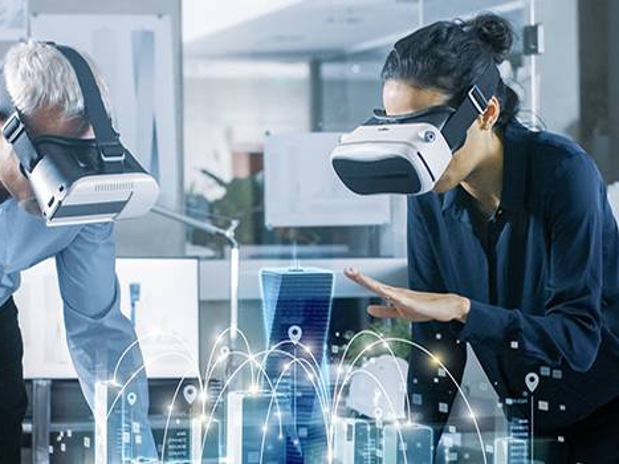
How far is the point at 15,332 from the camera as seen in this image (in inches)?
107

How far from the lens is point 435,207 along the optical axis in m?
2.38

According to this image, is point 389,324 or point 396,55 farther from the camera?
point 389,324

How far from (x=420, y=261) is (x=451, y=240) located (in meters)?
0.08

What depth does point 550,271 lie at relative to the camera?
2.27m

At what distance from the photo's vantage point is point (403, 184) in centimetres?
212

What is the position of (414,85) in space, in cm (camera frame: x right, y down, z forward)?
(18, -25, 220)

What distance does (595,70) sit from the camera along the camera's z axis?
18.3 feet

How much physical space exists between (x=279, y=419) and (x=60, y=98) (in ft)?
2.00

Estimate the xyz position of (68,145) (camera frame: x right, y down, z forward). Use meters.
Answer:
(-0.37, -0.13, 2.00)

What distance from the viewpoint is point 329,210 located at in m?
4.51

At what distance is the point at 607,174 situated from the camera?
5620mm

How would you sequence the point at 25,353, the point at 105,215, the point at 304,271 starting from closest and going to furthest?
the point at 105,215 → the point at 304,271 → the point at 25,353

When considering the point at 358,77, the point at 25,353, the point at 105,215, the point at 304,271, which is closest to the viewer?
the point at 105,215

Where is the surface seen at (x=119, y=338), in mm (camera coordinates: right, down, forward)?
(-365, 205, 2501)

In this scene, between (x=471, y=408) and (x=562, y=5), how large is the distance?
3.63 m

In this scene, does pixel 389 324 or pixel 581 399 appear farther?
pixel 389 324

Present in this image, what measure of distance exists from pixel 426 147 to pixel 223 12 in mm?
3261

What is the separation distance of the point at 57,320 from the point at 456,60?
1.97 metres

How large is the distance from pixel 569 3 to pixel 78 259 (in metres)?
3.38

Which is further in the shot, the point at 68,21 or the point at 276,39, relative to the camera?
the point at 276,39

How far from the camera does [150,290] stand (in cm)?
384

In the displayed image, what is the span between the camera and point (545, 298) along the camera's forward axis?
7.57ft
